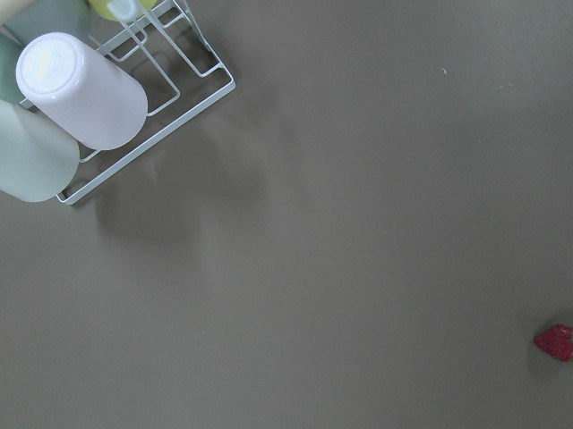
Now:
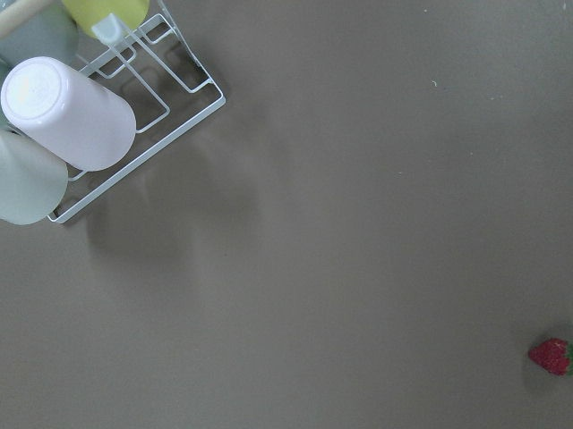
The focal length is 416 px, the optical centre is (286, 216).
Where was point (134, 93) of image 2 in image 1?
[146, 76]
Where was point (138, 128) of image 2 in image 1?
[149, 110]
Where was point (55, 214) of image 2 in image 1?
[64, 195]
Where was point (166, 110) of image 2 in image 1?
[177, 93]
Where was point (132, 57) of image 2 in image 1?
[145, 40]
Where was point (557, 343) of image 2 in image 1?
[563, 329]
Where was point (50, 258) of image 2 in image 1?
[59, 239]
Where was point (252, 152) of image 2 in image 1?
[261, 137]
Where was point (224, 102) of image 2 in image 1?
[234, 87]
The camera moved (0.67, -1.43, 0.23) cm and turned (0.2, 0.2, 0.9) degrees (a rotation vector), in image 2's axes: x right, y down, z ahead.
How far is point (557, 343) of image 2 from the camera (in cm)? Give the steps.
In image 1: (563, 329)
Lens distortion: small
Without the rotation = (563, 329) rotated by (-0.2, -0.2, -0.9) degrees = (563, 326)
Shift in y = 326 - 343 = -17 px
Pixels from centre = 326 - 216 = 110 px
Depth = (focal length * move down - pixels from centre * move ahead) / shift = (416 * (-1.43) - 110 * 0.23) / (-17) = (-594.88 - 25.3) / (-17) = -620.18 / (-17) = 36.5 cm
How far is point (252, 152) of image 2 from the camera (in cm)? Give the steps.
In image 1: (261, 137)
Lens distortion: small
Without the rotation = (261, 137) rotated by (-0.2, -0.2, -0.9) degrees = (258, 139)
Shift in y = 139 - 152 = -13 px
Pixels from centre = 139 - 216 = -77 px
Depth = (focal length * move down - pixels from centre * move ahead) / shift = (416 * (-1.43) - (-77) * 0.23) / (-13) = (-594.88 - (-17.71)) / (-13) = -577.17 / (-13) = 44.4 cm
